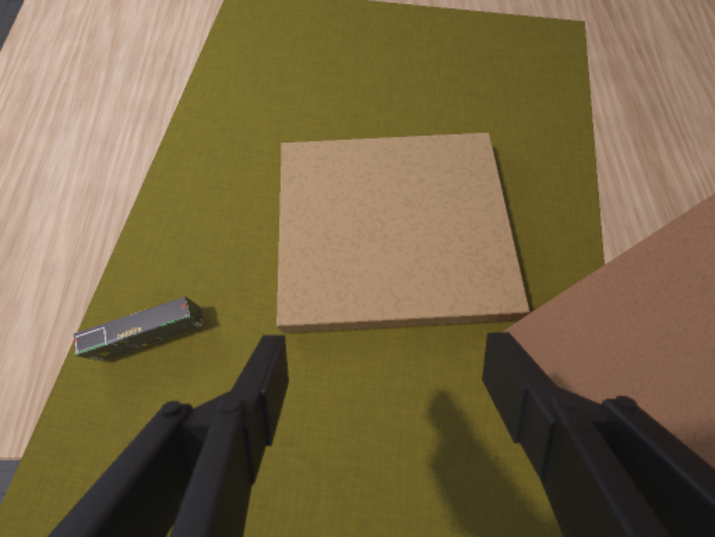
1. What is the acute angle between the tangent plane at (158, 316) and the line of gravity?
90°
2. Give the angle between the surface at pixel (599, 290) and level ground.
90°
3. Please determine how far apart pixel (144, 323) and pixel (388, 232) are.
192 mm
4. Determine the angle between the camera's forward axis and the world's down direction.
22°
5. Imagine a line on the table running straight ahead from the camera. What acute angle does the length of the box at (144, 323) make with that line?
72°
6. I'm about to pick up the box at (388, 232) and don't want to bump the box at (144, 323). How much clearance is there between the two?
62 mm
